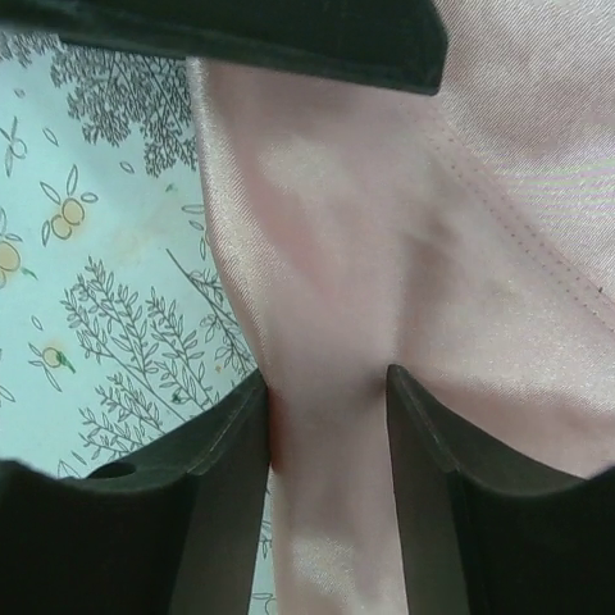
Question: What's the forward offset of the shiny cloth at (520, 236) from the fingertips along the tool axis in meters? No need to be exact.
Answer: 0.03 metres

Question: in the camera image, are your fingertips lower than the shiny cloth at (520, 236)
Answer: yes

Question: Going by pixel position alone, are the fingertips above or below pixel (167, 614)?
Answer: above

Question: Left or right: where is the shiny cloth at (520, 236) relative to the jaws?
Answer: right

